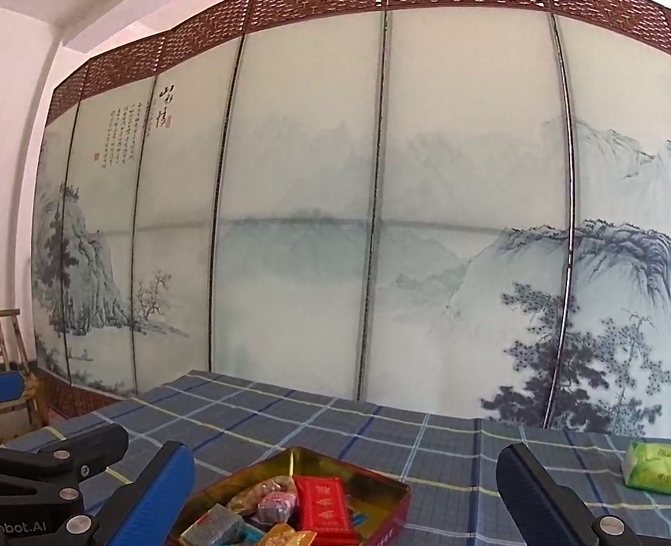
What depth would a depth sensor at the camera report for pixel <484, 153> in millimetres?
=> 855 millimeters
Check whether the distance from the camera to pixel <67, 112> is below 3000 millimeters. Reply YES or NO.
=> YES
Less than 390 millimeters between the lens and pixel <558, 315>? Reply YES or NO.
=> NO
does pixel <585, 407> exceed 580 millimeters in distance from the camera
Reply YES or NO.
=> YES
